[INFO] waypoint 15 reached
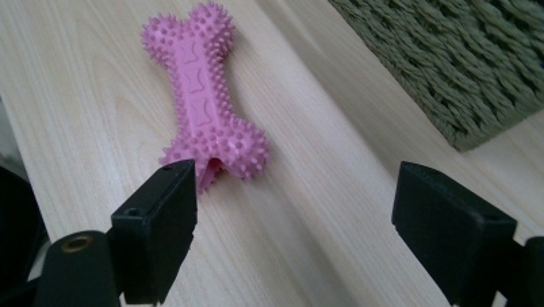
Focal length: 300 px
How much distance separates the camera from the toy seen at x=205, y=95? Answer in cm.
16.0
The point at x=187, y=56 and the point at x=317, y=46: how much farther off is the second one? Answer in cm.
2.9
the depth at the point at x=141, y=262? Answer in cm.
6.6
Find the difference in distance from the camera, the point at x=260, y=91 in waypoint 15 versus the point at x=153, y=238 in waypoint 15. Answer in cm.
12.5
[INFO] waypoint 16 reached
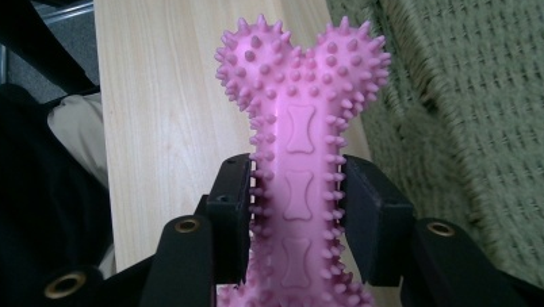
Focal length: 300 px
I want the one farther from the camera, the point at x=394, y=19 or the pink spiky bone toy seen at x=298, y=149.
point at x=394, y=19
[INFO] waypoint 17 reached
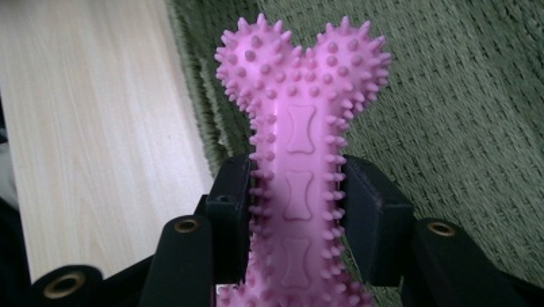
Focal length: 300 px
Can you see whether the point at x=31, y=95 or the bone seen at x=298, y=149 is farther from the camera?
point at x=31, y=95
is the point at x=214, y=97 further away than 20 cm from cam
no
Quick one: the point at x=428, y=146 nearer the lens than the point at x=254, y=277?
no
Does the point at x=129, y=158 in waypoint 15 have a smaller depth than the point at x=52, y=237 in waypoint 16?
yes
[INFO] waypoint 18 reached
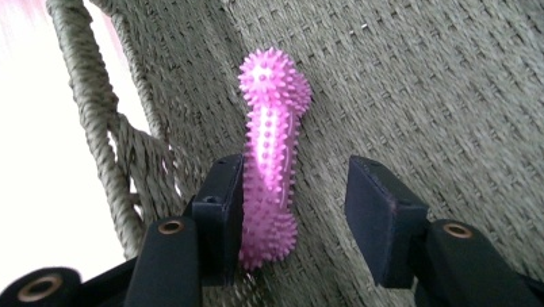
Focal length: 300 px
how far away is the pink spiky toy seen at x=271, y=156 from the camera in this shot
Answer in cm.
15.9
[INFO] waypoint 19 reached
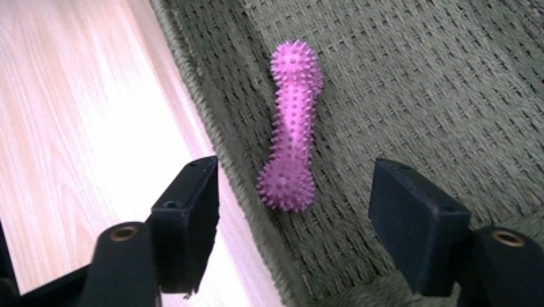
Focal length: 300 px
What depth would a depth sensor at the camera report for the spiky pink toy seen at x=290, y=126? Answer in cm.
20.4
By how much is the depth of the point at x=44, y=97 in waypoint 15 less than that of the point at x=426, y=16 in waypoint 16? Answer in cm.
6.2
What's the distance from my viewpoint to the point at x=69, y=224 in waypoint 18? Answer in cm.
23.5
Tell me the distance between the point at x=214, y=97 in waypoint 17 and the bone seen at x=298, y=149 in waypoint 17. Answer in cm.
10.5
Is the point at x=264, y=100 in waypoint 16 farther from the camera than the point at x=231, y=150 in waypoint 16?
no
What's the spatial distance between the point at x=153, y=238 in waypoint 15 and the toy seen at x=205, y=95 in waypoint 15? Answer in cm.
10.8
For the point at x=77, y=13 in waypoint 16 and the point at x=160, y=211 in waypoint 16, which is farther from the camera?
point at x=77, y=13 in waypoint 16
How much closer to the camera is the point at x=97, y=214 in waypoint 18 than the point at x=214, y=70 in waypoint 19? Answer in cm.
3.7
